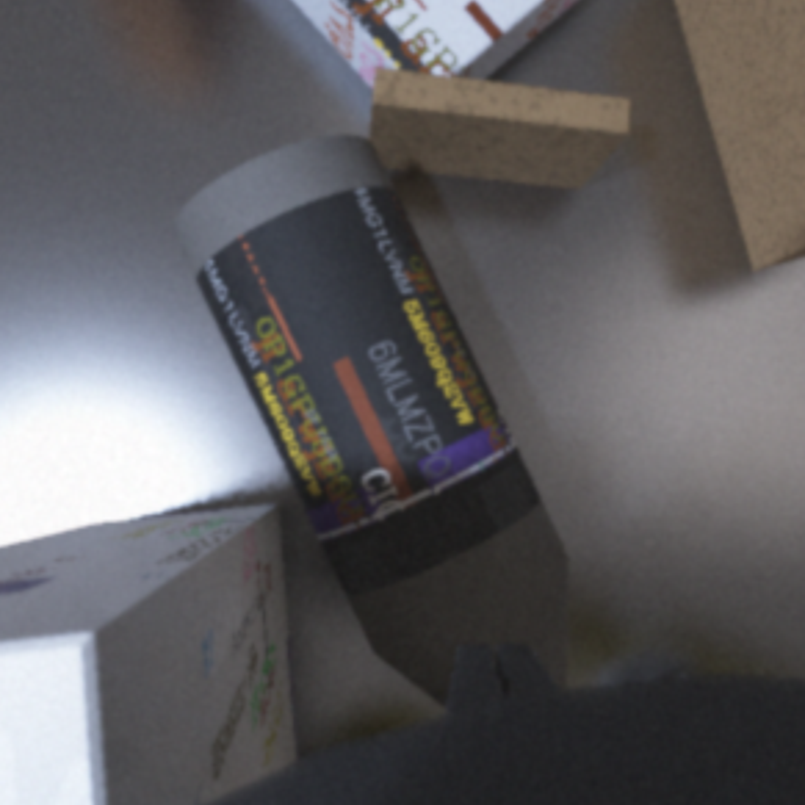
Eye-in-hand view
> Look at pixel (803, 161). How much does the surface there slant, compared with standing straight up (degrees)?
0
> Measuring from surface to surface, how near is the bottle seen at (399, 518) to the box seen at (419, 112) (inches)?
0.3
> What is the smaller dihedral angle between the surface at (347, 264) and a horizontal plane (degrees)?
11
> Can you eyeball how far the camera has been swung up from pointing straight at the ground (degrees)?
6
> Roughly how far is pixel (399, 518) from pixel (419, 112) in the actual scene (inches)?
4.4
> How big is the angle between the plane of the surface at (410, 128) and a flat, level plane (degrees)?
90
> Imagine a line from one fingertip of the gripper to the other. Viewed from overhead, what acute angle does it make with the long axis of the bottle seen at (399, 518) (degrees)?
65
